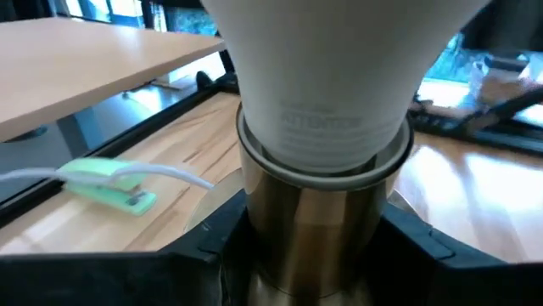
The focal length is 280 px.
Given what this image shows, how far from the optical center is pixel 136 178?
1.050 feet

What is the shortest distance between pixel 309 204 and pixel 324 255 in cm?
2.0

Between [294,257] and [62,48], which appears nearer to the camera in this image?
[294,257]

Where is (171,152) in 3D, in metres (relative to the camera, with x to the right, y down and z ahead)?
(-0.165, -0.005, 0.443)

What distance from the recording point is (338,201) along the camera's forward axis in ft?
0.202

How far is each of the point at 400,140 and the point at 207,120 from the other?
510 millimetres

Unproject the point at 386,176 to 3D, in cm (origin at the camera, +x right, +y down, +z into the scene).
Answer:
(2.5, 0.5, 6.1)

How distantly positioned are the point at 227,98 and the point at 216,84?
50mm

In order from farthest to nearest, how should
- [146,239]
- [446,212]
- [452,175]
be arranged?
[452,175]
[446,212]
[146,239]

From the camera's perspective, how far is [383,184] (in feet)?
0.202

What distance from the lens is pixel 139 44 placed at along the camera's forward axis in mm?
755

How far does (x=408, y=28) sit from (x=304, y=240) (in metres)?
0.052

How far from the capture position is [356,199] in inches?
2.43

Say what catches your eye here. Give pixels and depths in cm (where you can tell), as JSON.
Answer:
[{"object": "silvery metal socket", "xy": [314, 229], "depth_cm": 6.8}, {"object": "thin white cord", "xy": [128, 170]}]

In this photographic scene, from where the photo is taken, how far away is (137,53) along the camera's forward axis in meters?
0.672

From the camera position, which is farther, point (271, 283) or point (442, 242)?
point (271, 283)

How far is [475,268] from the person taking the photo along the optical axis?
4.7 cm

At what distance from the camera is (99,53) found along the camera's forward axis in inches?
25.92
